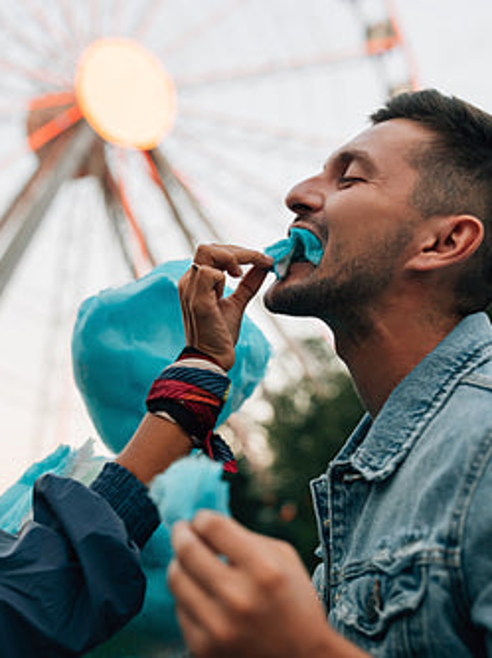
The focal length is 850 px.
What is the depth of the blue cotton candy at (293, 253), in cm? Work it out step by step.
Opposite edges: (271, 270), (323, 248)
True span ≈ 13.9 cm
Apparent span = √((323 - 271)² + (270 - 248)²) = 56 px
Depth = focal length · true span / apparent span = 850 · 13.9 / 56 = 211.0 cm
